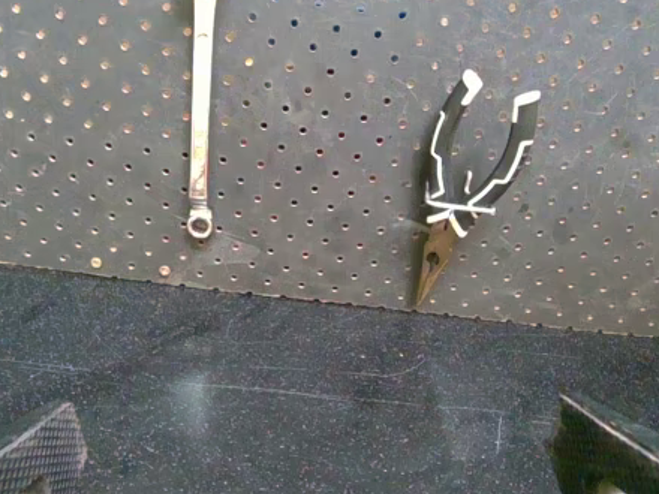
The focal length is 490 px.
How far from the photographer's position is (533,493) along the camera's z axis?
0.265 m

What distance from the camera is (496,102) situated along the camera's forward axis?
321 mm

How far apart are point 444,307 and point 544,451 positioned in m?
0.127

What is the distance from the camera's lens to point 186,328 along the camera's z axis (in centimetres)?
33.4

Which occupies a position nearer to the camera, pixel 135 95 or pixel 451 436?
pixel 451 436

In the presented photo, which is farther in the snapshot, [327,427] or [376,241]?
[376,241]

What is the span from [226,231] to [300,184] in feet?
0.213

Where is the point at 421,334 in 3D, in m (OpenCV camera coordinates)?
(0.069, 0.066, 0.369)

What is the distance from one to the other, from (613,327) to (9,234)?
1.560ft

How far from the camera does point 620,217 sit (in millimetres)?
360

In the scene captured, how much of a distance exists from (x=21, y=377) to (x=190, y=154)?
0.568ft

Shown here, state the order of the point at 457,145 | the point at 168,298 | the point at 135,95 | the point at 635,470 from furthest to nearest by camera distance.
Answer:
the point at 168,298, the point at 457,145, the point at 135,95, the point at 635,470

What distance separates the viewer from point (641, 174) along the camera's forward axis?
34.5 centimetres

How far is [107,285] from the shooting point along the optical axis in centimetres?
36.0

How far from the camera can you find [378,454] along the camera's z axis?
10.68 inches

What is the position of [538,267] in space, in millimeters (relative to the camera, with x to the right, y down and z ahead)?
(158, 15, 376)

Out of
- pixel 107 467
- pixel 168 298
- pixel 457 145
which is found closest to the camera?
pixel 107 467

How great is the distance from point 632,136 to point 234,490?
0.331m

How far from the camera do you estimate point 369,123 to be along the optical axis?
32.5 cm

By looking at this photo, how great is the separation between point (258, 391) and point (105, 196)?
17.7cm

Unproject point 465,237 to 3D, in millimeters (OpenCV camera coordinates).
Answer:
(100, -7, 364)

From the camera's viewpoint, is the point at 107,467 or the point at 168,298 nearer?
the point at 107,467

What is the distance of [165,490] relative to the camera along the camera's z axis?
23.2cm
